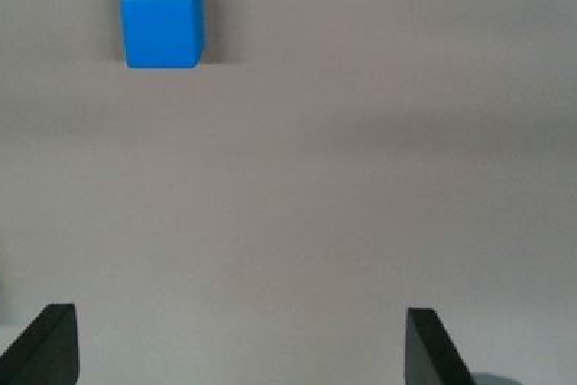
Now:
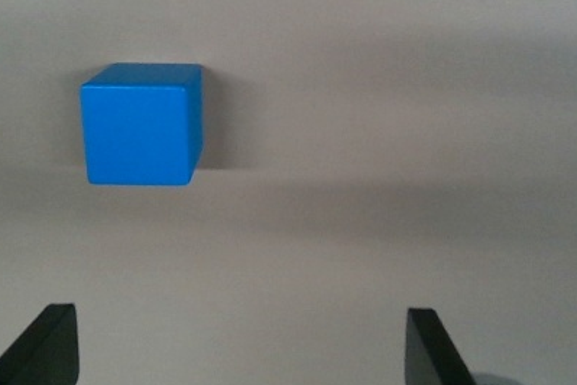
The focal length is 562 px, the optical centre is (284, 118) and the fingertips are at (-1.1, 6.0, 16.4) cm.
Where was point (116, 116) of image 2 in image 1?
[144, 19]
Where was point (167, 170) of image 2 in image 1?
[180, 56]
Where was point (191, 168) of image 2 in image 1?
[197, 57]
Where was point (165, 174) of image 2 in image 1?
[179, 59]
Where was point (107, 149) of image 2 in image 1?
[139, 43]
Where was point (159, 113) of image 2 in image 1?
[173, 18]
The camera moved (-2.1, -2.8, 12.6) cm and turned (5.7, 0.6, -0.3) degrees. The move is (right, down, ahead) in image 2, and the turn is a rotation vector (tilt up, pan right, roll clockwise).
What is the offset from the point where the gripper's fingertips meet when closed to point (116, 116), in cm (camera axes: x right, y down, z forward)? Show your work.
In image 1: (144, 19)
Lens distortion: small
Without the rotation = (144, 19) rotated by (-5.7, -0.6, 0.3) degrees = (140, 75)
Disparity in y = 75 - 116 = -41 px
Pixels from centre = 75 - 118 = -43 px
Depth = (focal length × move down - pixels from centre × move ahead) / disparity = (562 × (-2.8) - (-43) × 12.6) / (-41) = (-1573.6 - (-541.8)) / (-41) = -1031.8 / (-41) = 25.2 cm
Right of the camera = (x - centre x) × depth / focal length = (116 - 284) × 25.2 / 562 = -7.5 cm
Down from the camera = (y - centre y) × depth / focal length = (116 - 118) × 25.2 / 562 = -0.1 cm
Offset = (right, down, depth) - fingertips = (-7.5, -0.1, 25.2) - (-1.1, 6.0, 16.4) = (-6.4, -6.1, 8.8) cm
Between the fingers? no
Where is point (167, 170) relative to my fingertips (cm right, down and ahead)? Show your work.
In image 1: (180, 56)
Lens distortion: small
Without the rotation = (180, 56) rotated by (-5.7, -0.6, 0.3) degrees = (175, 112)
Disparity in y = 112 - 170 = -58 px
Pixels from centre = 112 - 118 = -6 px
Depth = (focal length × move down - pixels from centre × move ahead) / disparity = (562 × (-2.8) - (-6) × 12.6) / (-58) = (-1573.6 - (-75.6)) / (-58) = -1498 / (-58) = 25.8 cm
Right of the camera = (x - centre x) × depth / focal length = (167 - 284) × 25.8 / 562 = -5.4 cm
Down from the camera = (y - centre y) × depth / focal length = (170 - 118) × 25.8 / 562 = 2.4 cm
Offset = (right, down, depth) - fingertips = (-5.4, 2.4, 25.8) - (-1.1, 6.0, 16.4) = (-4.3, -3.6, 9.4) cm
Between the fingers? no
